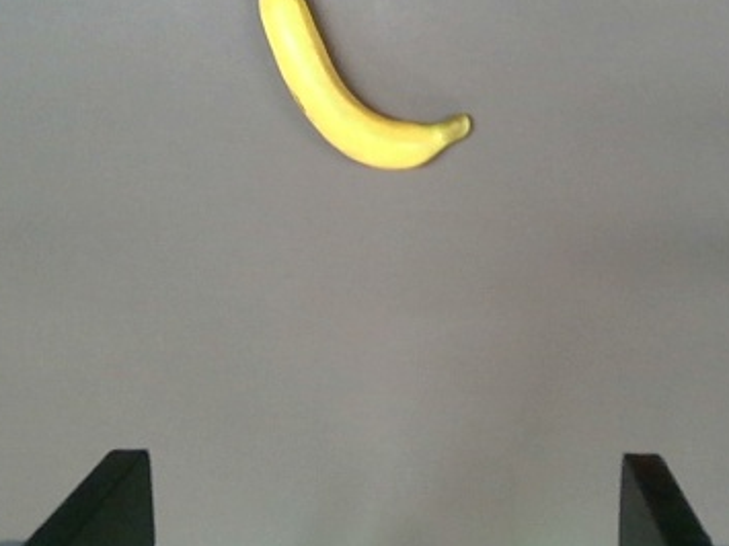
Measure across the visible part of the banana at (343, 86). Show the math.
Physical size: about 16.6 cm
Edge pixels: (262, 21), (434, 158)
Size in the image = sqrt((434 - 262)^2 + (158 - 21)^2) = 220 px
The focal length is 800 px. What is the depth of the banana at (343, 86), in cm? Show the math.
Distance from the camera = focal length * physical size / size in the image = 800 * 16.6 / 220 = 60.4 cm
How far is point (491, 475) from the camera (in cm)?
70.2
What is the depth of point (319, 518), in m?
0.732
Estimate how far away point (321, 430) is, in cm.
70.9
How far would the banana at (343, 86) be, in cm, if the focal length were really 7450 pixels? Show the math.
Distance from the camera = focal length * physical size / size in the image = 7450 * 16.6 / 220 = 562.1 cm
